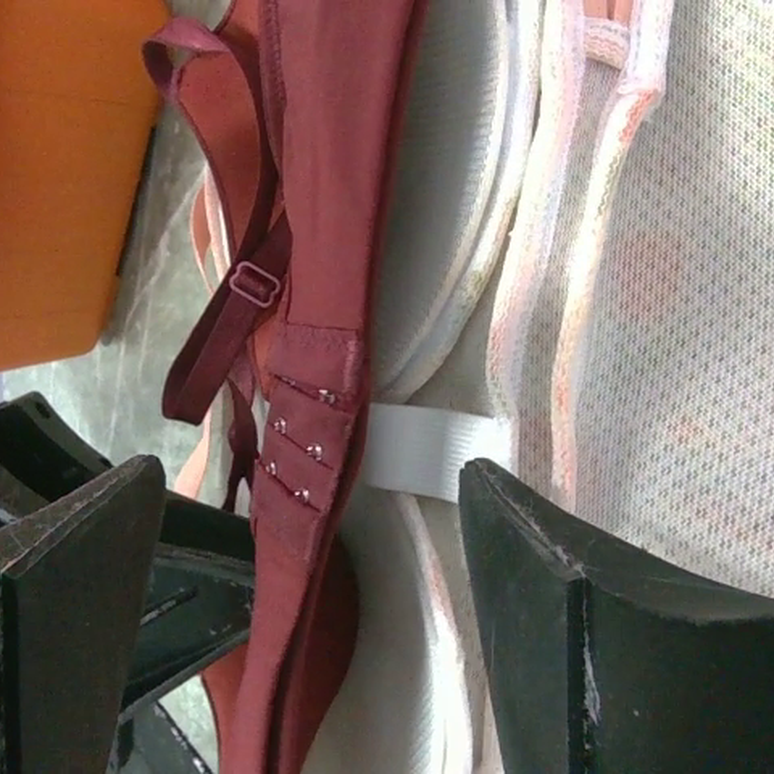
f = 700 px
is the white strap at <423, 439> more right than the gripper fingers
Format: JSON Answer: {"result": true}
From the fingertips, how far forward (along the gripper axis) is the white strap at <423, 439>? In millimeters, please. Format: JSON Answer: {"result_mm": 24}
